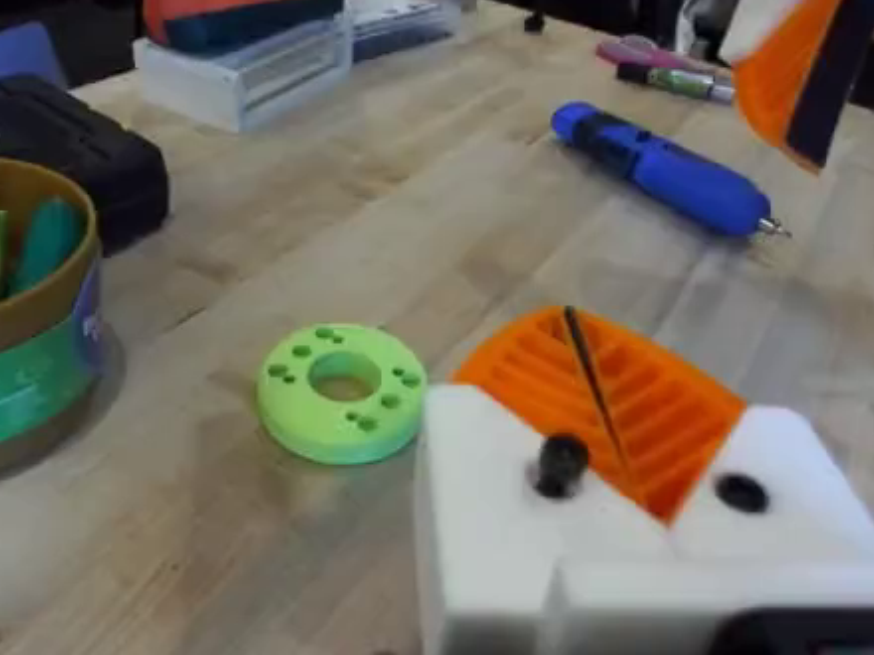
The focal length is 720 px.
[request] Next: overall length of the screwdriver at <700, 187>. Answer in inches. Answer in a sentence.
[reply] The actual length of the screwdriver at <700, 187> is close to 8.5 in.
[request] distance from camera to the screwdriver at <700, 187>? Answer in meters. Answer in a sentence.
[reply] The screwdriver at <700, 187> is at a depth of 0.544 m.
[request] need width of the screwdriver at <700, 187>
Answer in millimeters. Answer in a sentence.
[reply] The span of the screwdriver at <700, 187> from edge to edge is 42 mm.
